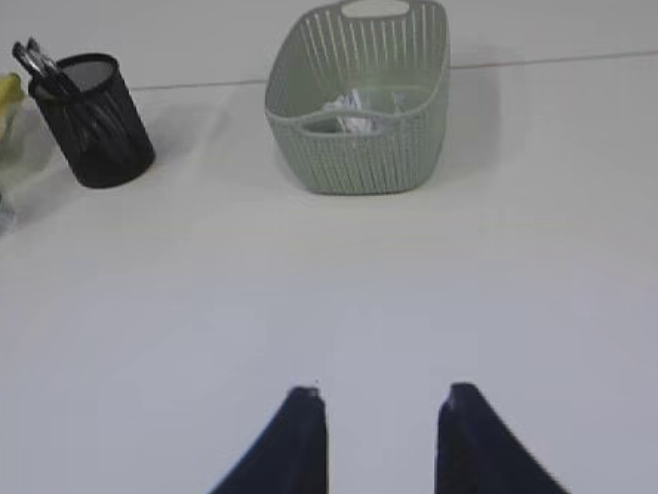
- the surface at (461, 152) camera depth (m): 0.671
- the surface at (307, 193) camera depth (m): 0.666
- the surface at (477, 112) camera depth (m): 0.713
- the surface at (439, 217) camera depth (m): 0.610
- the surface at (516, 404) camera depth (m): 0.466
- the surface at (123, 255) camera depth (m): 0.647
